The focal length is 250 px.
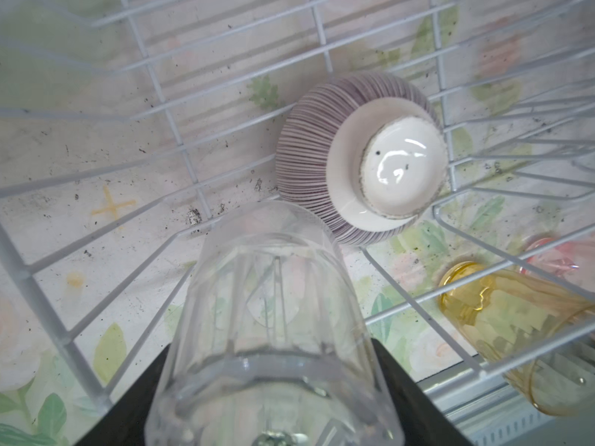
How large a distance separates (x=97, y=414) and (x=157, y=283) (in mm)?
131

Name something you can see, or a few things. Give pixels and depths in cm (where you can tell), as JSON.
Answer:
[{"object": "dish rack", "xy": [22, 273]}, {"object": "clear glass tumbler", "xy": [273, 309]}, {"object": "ribbed grey-purple bowl", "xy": [361, 159], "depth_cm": 12.6}]

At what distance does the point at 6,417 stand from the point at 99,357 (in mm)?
90

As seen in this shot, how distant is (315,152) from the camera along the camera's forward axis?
14.1 centimetres

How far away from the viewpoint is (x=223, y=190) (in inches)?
7.59

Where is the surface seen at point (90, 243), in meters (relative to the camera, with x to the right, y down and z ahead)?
(-0.160, 0.015, 0.178)

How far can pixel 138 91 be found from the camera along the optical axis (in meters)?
0.162

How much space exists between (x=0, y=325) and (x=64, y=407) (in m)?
0.085

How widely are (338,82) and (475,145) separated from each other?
16.3 cm

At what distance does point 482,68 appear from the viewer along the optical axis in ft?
0.730

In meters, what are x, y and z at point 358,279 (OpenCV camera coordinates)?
(0.056, 0.049, 0.243)

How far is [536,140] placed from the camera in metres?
0.254

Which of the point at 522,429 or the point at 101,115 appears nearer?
the point at 101,115

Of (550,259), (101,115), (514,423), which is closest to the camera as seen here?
(101,115)

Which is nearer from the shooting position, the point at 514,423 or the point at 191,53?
the point at 191,53

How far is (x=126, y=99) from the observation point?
0.531ft

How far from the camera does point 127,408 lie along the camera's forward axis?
0.063 m

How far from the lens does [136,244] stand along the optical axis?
186 mm
